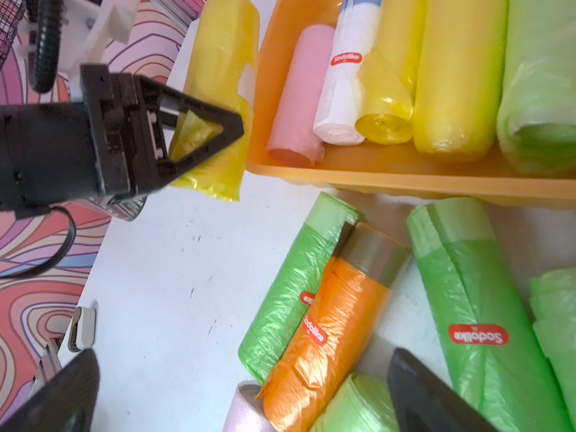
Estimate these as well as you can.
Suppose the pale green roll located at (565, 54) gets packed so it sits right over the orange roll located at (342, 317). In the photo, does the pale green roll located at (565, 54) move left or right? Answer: Left
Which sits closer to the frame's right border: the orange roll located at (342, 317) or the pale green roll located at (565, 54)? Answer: The pale green roll
